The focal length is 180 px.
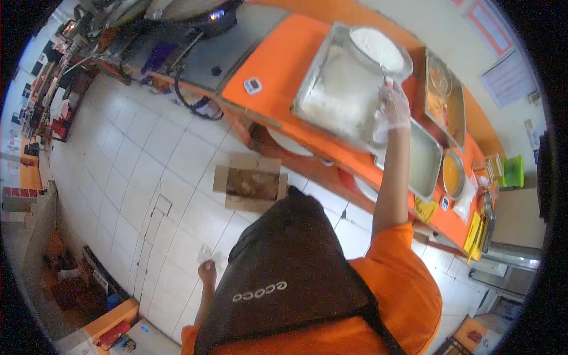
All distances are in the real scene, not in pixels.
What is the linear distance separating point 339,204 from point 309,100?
110.3 cm

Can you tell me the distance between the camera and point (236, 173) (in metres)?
1.24

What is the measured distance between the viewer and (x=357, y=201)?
4.800 ft

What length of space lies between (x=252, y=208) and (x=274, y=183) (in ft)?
0.76

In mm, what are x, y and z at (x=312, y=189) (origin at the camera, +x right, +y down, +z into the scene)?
(327, 111, 1510)

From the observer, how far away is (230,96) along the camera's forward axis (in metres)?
0.66

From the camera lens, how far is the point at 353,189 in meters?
1.41

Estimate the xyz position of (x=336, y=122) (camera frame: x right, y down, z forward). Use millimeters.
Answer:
(238, -206, 644)

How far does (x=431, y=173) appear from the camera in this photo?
565 millimetres

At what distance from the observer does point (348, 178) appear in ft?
4.58

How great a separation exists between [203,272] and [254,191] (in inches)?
27.92

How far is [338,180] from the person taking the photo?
4.653 ft

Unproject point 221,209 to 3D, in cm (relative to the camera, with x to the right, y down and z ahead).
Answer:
(-44.2, 28.2, 148.3)

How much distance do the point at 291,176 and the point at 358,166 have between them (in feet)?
3.06

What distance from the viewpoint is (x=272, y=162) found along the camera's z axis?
130.7 cm

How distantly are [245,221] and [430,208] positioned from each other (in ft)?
4.39

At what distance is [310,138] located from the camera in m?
0.64
